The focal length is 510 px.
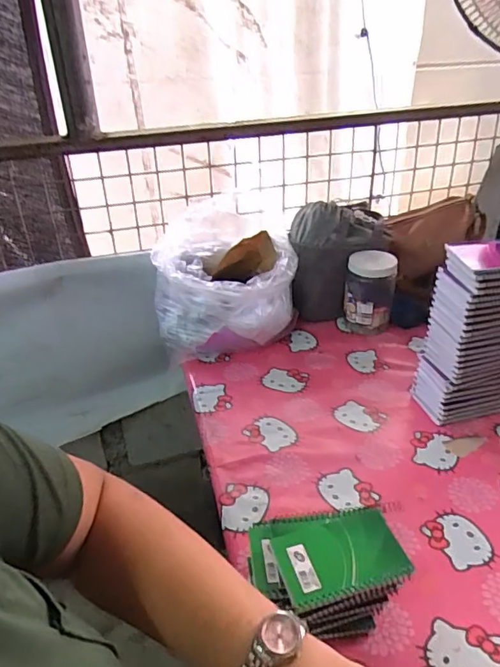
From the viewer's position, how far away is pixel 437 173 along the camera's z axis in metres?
1.233

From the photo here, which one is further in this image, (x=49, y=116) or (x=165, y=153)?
(x=165, y=153)

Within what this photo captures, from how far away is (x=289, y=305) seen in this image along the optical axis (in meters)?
1.028

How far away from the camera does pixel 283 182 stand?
3.708 ft

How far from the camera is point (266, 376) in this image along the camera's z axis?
0.960 meters

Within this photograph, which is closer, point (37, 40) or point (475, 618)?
point (475, 618)

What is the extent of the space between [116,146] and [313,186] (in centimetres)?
44.3

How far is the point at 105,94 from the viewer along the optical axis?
4.915 feet

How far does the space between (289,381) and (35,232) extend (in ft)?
2.010

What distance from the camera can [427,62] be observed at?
7.882ft

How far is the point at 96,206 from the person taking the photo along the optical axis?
1024 mm

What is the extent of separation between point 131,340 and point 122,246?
0.679ft

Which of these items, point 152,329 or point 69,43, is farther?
point 152,329

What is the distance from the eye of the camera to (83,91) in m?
0.857

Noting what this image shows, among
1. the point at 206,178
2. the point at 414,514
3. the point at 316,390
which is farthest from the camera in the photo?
the point at 206,178

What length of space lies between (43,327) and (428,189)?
96.1 cm

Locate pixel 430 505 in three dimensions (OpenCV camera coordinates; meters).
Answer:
(0.251, 0.238, 0.706)

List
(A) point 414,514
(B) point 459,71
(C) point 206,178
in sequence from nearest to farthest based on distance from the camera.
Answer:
(A) point 414,514 → (C) point 206,178 → (B) point 459,71

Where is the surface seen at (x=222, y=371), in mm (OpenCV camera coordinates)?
(-51, 72, 967)

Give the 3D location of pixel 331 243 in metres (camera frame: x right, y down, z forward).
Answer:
(0.169, -0.185, 1.051)

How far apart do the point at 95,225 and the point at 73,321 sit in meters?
0.213

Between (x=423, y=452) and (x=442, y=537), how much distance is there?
0.149 metres

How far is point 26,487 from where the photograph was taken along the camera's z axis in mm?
336
